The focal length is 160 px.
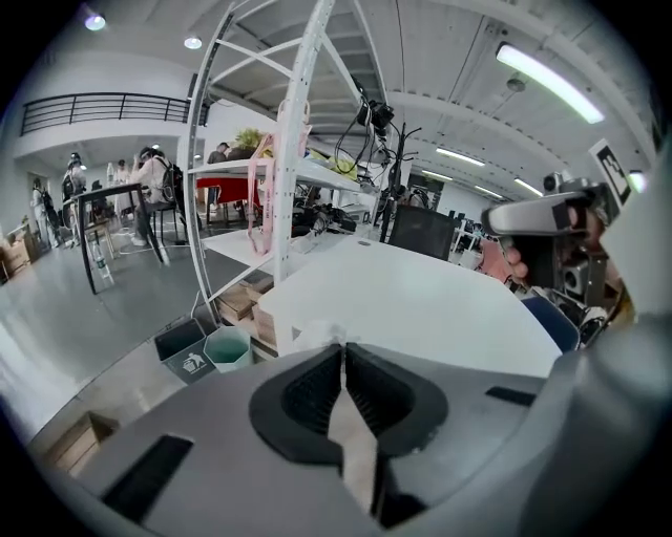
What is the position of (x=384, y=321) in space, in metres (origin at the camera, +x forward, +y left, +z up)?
(0.280, -0.086, -0.100)

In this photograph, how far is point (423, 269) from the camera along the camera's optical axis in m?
0.545

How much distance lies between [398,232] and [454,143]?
3.898 m

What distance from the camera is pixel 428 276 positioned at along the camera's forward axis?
19.62 inches

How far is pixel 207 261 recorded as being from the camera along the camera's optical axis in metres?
1.204

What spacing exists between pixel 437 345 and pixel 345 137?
4.962ft

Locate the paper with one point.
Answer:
[317, 335]

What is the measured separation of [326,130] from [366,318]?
54.99 inches

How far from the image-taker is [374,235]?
2.439 meters

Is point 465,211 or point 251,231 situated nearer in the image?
point 251,231

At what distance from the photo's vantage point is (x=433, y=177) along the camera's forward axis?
421.1cm

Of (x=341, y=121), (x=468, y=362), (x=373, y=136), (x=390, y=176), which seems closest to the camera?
(x=468, y=362)

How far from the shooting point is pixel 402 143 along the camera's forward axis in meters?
1.176

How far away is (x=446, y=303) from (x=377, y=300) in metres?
0.201

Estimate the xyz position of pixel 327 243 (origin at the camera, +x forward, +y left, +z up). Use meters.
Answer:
(0.935, 0.069, 0.143)

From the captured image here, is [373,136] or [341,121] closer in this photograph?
[341,121]

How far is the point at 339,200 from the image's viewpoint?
2194mm

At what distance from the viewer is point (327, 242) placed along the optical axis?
957 millimetres
